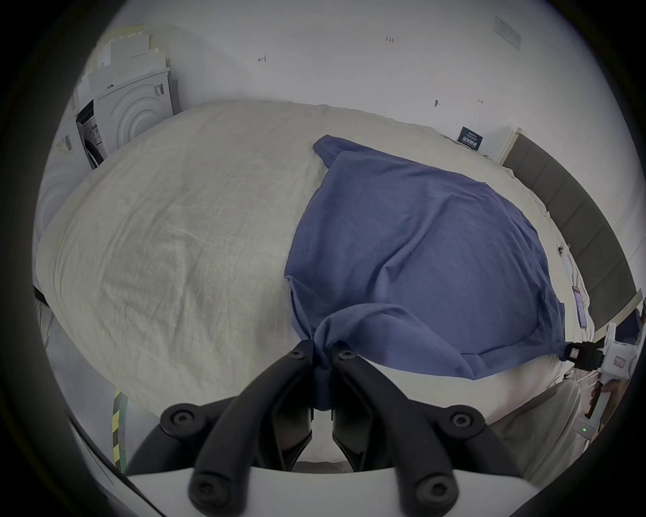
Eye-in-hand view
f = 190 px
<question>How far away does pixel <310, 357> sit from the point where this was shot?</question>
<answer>8.7 centimeters.</answer>
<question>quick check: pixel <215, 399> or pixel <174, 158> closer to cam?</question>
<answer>Pixel <215, 399>.</answer>
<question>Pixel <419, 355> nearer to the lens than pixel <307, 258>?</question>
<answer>Yes.</answer>
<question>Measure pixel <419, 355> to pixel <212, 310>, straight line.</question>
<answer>19.4 centimeters.</answer>
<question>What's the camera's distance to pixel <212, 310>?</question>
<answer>15.8 centimeters.</answer>
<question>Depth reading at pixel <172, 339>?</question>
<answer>13.3 centimeters.</answer>
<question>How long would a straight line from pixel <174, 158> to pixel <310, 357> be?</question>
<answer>48.7 centimeters.</answer>
